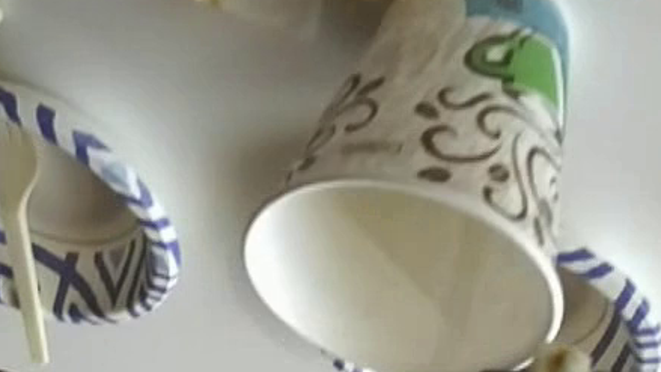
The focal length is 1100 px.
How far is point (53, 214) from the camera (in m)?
0.51
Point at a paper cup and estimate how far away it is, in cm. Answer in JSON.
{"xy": [402, 246], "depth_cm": 33.5}
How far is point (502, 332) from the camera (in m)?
0.32
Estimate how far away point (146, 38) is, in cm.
40.9
